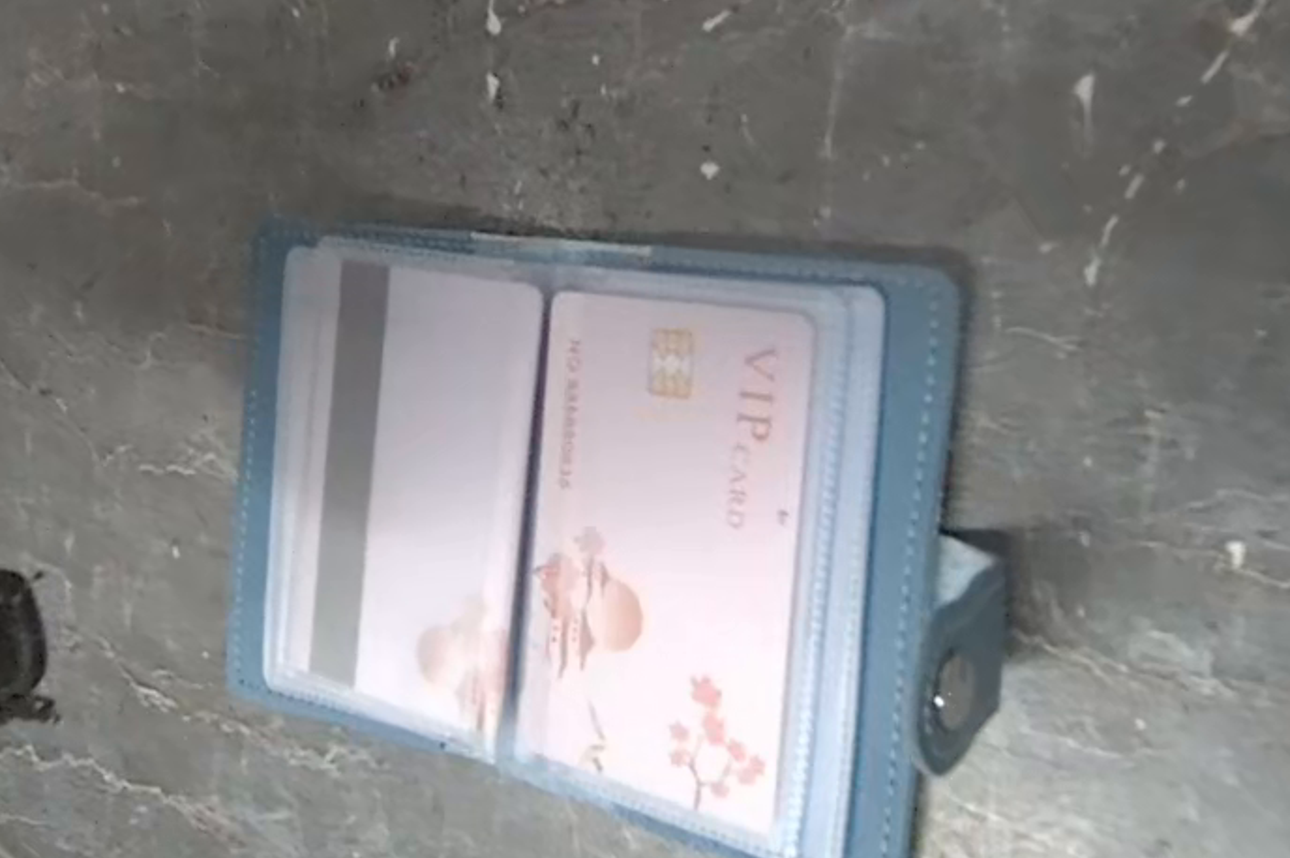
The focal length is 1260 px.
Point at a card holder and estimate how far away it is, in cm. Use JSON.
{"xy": [390, 390], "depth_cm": 26.8}
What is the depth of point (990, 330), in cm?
20.7
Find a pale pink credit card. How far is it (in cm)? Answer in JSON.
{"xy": [677, 381], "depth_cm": 23.1}
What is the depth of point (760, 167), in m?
0.231
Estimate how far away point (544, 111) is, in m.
0.260
